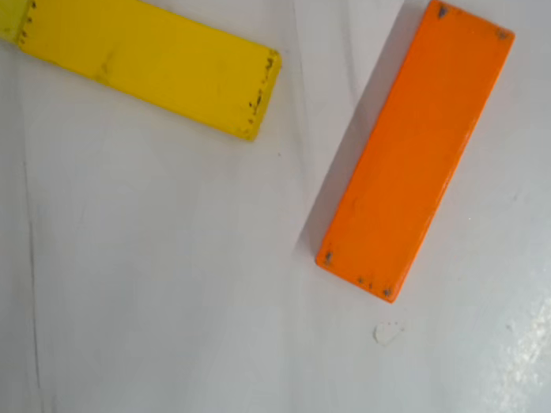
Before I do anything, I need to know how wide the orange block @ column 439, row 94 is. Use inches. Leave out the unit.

1

